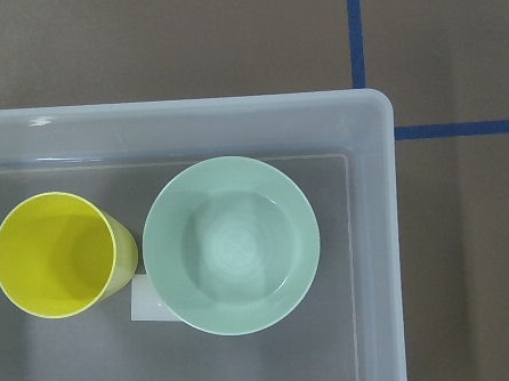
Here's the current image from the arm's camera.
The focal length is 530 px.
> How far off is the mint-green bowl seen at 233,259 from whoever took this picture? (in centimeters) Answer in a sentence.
In this image, the depth of the mint-green bowl seen at 233,259 is roughly 40.0 cm.
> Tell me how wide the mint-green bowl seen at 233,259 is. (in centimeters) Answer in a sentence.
The real-world width of the mint-green bowl seen at 233,259 is close to 12.0 cm.
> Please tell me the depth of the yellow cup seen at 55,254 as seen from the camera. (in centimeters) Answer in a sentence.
The distance between the lens and the yellow cup seen at 55,254 is 38.1 cm.
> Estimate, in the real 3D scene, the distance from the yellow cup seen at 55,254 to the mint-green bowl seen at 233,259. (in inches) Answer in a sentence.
In the real scene, the yellow cup seen at 55,254 and the mint-green bowl seen at 233,259 are separated by 5.0 in, point to point.
